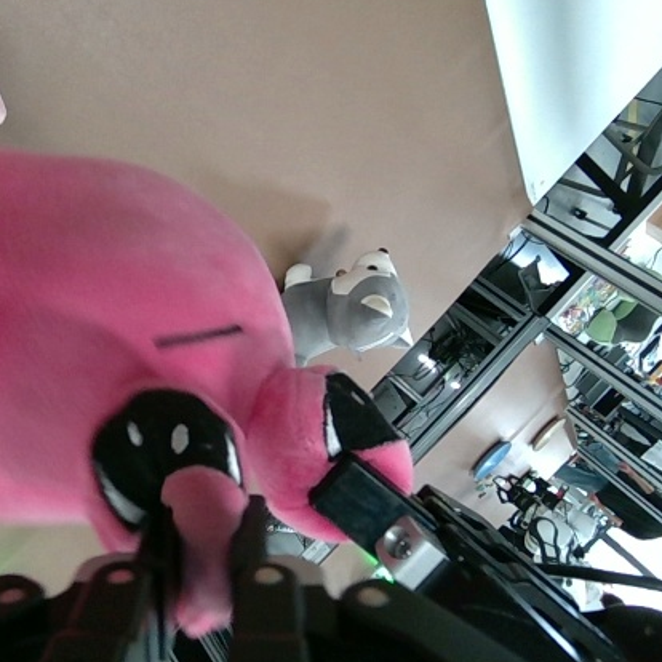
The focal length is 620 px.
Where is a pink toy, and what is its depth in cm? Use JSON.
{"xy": [16, 336], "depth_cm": 18.2}
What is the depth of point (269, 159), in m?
0.690
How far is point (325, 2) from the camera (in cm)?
60.5
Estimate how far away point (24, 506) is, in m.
0.179
